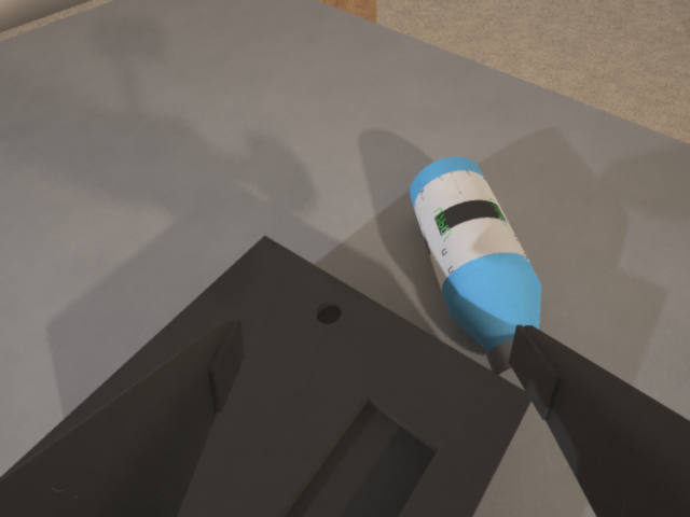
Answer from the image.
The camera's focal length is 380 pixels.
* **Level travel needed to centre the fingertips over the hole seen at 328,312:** 46 mm
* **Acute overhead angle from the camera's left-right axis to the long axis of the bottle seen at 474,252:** 83 degrees
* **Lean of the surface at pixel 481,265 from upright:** 72 degrees
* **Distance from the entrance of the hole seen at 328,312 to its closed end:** 5 mm
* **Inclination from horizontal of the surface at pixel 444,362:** 0 degrees
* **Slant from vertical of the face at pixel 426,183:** 45 degrees
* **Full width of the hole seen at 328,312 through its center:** 13 mm
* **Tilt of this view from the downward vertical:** 38 degrees
